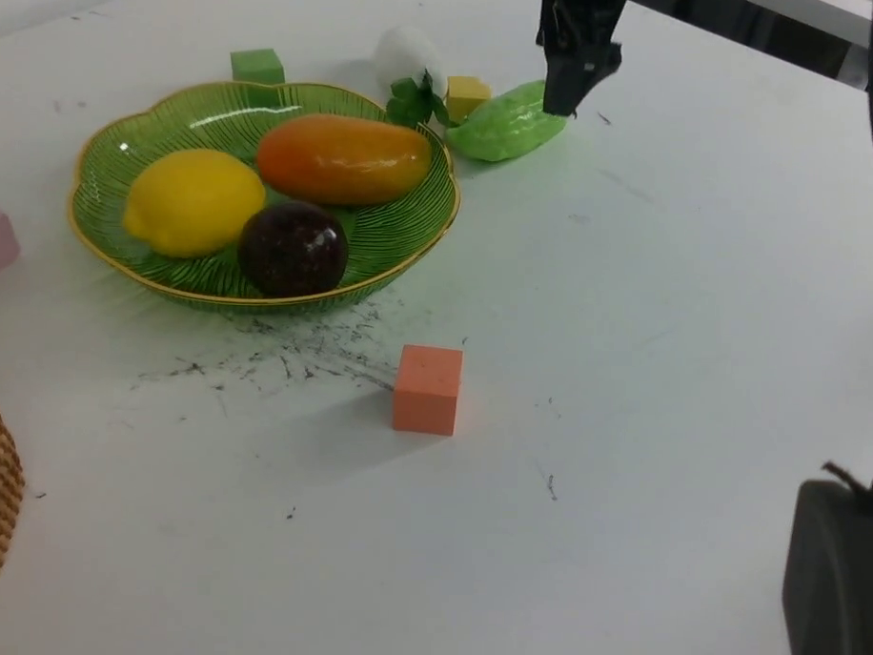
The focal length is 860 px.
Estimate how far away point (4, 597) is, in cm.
38.5
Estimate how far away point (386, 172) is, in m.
0.573
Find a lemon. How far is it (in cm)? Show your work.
Pixel: (197, 192)
Endpoints: (153, 249), (229, 155)
Apparent span = √((229 - 153)² + (249 - 155)²) = 121 px
Real span ≈ 7.3 cm
Depth = focal length · real span / apparent span = 860 · 7.3 / 121 = 51.9 cm
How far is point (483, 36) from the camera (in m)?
0.818
